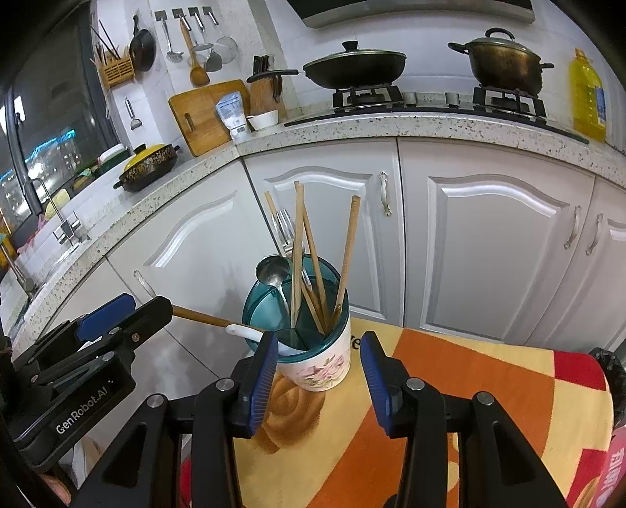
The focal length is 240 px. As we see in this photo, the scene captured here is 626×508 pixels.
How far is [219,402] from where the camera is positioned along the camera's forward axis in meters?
0.064

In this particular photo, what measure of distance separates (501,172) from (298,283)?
421 mm

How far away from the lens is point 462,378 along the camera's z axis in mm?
252

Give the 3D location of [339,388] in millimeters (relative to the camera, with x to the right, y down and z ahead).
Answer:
(32, 148, 296)

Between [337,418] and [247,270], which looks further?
[247,270]

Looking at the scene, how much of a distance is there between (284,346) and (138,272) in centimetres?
42.8

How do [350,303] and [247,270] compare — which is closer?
[247,270]

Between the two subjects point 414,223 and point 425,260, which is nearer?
point 414,223

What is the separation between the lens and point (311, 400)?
0.292 meters

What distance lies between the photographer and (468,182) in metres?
0.377

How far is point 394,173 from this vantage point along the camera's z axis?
0.450 metres

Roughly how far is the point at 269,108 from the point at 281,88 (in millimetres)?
102

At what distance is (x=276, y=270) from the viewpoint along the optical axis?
280 mm

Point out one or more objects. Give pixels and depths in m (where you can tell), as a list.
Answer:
- fork (286, 231): 0.264 m
- sink tap (66, 229)
- steel spoon (271, 269): 0.276 m
- oil bottle (586, 95)
- wooden handle (203, 319)

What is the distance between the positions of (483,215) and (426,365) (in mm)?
339

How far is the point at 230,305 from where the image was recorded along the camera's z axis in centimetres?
72.0

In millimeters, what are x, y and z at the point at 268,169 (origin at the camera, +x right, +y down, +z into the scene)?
(-130, -301, 614)

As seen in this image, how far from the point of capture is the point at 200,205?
559 mm
